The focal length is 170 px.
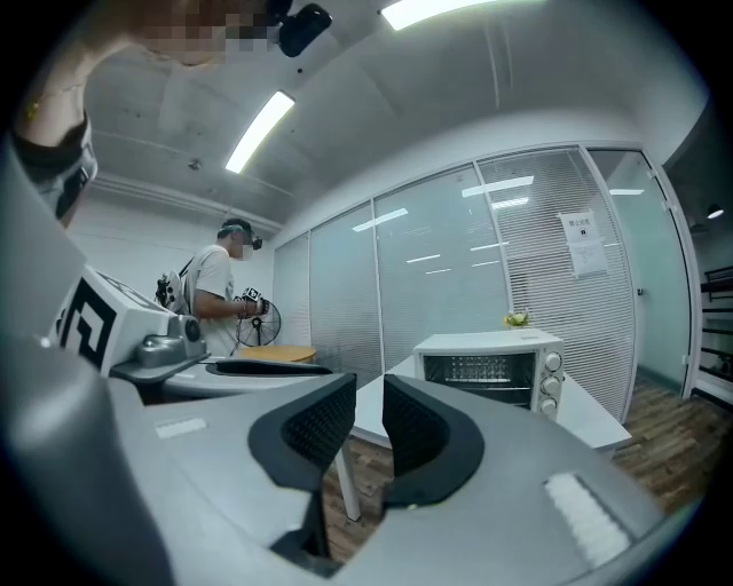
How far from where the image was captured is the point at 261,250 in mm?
2968

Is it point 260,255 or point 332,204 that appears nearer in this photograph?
point 332,204

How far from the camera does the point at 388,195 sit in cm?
171.7

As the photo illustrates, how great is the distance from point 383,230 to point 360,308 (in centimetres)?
84.3

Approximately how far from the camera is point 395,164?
1.700m

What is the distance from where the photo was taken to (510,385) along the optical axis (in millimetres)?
485

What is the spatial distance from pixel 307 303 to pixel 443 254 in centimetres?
181.8

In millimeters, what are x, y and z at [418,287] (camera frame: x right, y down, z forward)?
(438, -18, 1474)

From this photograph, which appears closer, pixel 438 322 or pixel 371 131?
pixel 438 322

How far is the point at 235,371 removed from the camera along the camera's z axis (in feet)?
0.375

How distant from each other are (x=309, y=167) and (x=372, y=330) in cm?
285.8

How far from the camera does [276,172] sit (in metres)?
2.472

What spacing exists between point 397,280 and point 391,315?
1.074 feet

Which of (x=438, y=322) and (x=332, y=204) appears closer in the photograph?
(x=438, y=322)

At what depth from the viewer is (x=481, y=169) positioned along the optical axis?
117.8cm

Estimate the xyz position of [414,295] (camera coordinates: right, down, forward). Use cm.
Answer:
(40.1, 5.2, 149.0)

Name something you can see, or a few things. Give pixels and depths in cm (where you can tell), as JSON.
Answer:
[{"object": "toaster oven", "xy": [487, 367], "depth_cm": 57.6}, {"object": "person", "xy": [219, 299]}]

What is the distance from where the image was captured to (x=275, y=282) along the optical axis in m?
2.924
